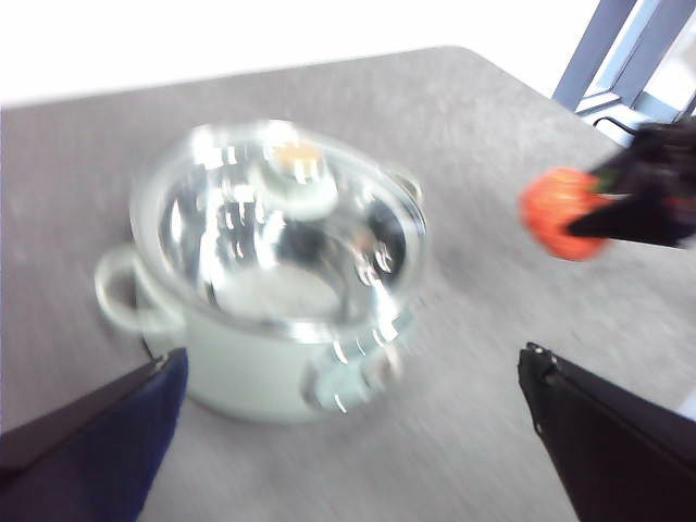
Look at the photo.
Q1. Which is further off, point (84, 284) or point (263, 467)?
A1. Point (84, 284) is the more distant one.

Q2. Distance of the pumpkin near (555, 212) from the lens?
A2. The depth is 42.0 cm.

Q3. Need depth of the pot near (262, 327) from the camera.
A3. 32.7 cm from the camera.

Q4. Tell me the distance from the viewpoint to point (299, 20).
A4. About 87.9 cm.

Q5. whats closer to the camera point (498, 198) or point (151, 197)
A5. Point (151, 197) is nearer.

